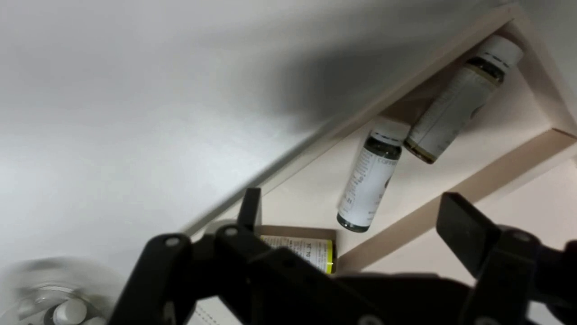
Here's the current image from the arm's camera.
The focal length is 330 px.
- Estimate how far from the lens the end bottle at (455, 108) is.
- The end bottle at (455, 108) sits about 19.4 cm away.
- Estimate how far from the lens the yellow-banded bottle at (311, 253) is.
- The yellow-banded bottle at (311, 253) sits about 24.0 cm away.
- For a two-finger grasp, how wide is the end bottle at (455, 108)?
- About 2.3 cm.
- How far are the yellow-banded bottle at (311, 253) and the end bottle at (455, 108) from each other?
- Straight line: 13.5 cm.
